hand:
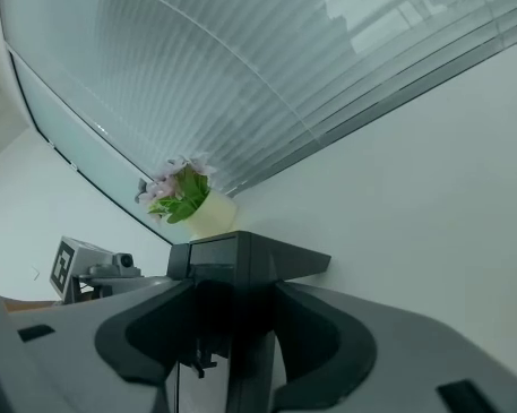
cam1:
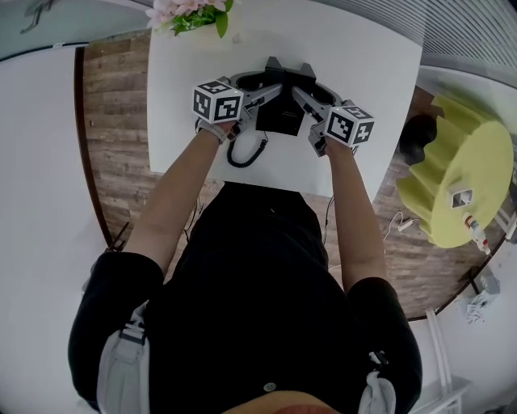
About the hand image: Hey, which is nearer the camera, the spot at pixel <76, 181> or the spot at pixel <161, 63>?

The spot at pixel <161, 63>.

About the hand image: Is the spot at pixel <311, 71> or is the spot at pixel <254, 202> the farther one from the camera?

The spot at pixel <254, 202>.

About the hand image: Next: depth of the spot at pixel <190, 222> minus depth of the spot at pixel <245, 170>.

-8.5 cm.

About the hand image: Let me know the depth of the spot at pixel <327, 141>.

31.1 cm.

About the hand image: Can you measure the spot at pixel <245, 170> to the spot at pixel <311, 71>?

27.1 cm.

